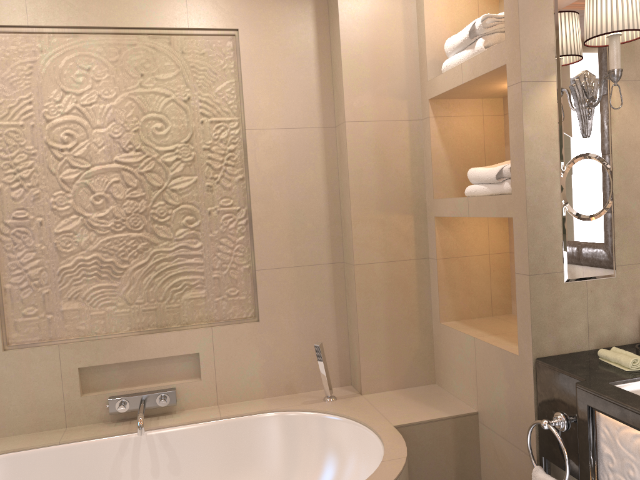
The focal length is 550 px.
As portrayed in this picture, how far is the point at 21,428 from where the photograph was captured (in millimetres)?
2325

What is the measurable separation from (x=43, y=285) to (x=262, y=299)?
933mm

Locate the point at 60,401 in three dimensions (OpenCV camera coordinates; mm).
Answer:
(-1105, 687, 2358)

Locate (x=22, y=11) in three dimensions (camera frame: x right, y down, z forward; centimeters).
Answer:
(-121, -93, 226)

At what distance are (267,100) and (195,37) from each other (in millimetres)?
409

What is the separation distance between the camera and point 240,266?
100 inches

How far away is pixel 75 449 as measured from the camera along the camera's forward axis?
2229mm

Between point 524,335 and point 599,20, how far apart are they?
1.03 meters

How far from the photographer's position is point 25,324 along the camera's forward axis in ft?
7.65

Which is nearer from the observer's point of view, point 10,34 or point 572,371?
point 572,371

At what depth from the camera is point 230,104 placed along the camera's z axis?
8.22ft

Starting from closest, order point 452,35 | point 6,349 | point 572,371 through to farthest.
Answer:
point 572,371 < point 6,349 < point 452,35

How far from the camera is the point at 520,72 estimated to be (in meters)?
1.81

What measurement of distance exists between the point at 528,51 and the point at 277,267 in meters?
1.38

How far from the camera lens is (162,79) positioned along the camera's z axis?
7.96 feet

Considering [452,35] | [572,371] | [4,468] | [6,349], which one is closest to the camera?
[572,371]

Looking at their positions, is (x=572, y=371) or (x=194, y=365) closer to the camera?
(x=572, y=371)

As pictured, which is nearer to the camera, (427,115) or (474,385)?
(474,385)

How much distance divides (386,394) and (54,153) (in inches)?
70.4

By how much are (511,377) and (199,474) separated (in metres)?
1.31

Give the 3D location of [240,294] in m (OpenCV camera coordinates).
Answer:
(-0.36, 0.25, 2.56)

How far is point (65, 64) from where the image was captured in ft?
7.63

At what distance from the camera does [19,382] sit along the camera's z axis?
231 cm
